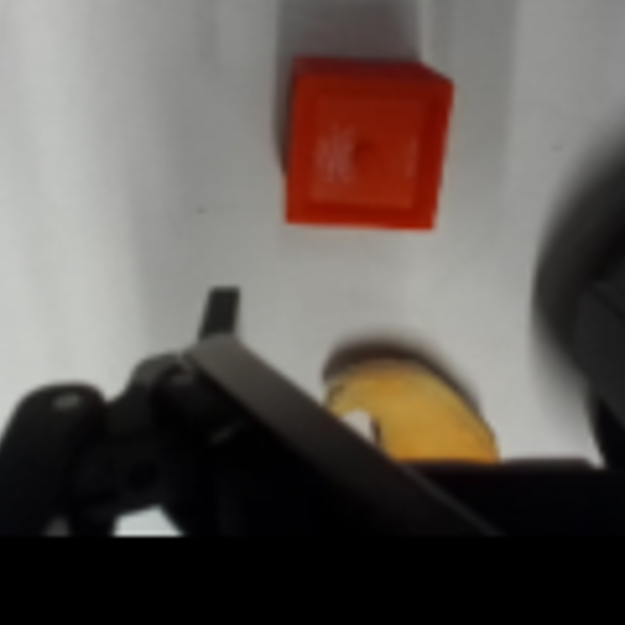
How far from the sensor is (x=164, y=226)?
11.05 inches

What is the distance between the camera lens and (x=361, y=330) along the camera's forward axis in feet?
1.017

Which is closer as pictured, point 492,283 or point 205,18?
point 205,18

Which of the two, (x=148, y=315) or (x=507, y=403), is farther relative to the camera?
(x=507, y=403)

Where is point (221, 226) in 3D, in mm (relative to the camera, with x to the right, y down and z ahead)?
(-41, -39, 282)

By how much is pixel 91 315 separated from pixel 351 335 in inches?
4.93

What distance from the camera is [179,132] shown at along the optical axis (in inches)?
10.29

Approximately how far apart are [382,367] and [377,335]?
0.016 meters

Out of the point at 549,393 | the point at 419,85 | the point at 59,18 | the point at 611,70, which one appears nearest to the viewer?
the point at 419,85

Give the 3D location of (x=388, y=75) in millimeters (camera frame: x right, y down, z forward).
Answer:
(27, -85, 216)

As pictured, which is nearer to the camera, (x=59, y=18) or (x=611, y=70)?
(x=59, y=18)

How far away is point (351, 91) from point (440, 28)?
6.7 cm

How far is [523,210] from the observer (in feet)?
0.936

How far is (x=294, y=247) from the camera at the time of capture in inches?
11.35

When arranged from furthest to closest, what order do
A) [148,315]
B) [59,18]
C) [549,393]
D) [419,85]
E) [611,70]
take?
1. [549,393]
2. [148,315]
3. [611,70]
4. [59,18]
5. [419,85]

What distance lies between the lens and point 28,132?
258 millimetres

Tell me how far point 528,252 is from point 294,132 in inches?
5.40

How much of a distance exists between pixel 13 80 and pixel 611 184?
0.867ft

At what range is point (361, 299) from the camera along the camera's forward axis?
302 millimetres

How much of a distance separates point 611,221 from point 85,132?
23.8 centimetres

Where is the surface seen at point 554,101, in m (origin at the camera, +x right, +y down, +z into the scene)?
(0.103, -0.090, 0.263)

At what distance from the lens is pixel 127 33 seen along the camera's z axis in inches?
9.52

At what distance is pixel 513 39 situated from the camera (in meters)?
0.251
